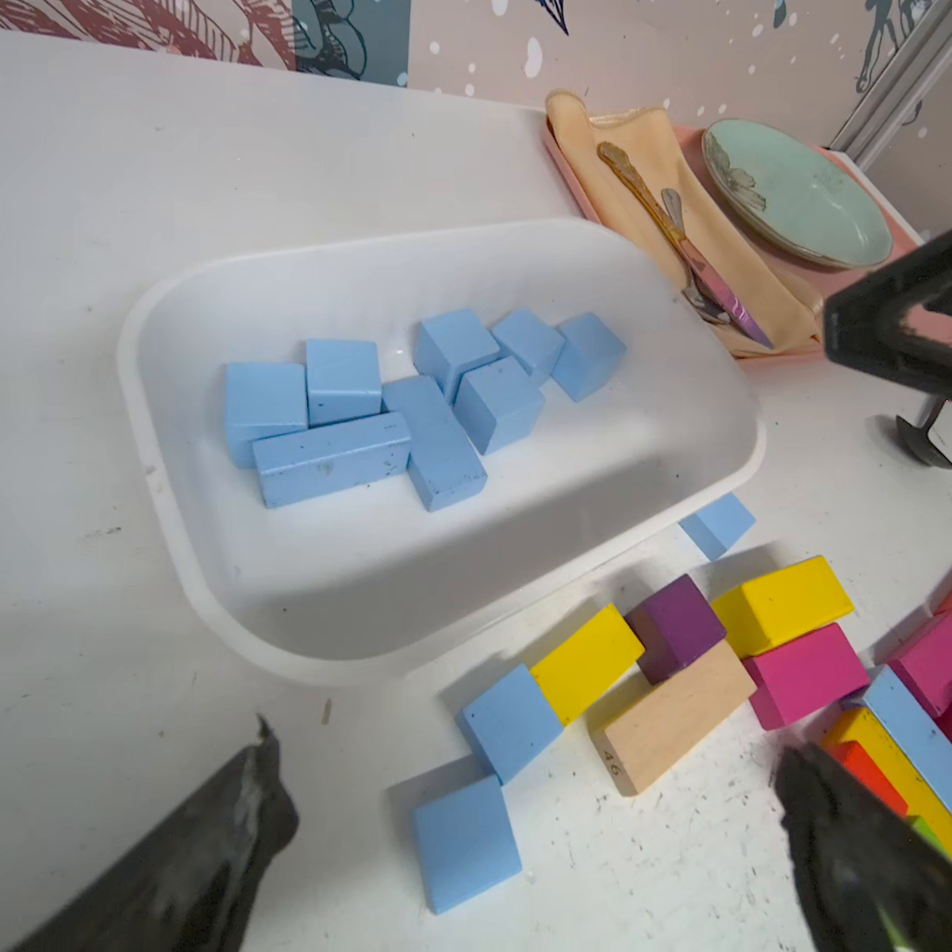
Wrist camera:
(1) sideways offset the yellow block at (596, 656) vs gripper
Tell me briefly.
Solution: Around 2.9 cm right.
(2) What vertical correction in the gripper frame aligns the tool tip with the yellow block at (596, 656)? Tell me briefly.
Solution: Go 8.0 cm down.
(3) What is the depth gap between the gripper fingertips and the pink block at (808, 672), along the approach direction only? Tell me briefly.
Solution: Around 11.8 cm forward.
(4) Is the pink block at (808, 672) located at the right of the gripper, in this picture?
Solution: yes
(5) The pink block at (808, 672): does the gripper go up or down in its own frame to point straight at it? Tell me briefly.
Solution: Move the gripper down.
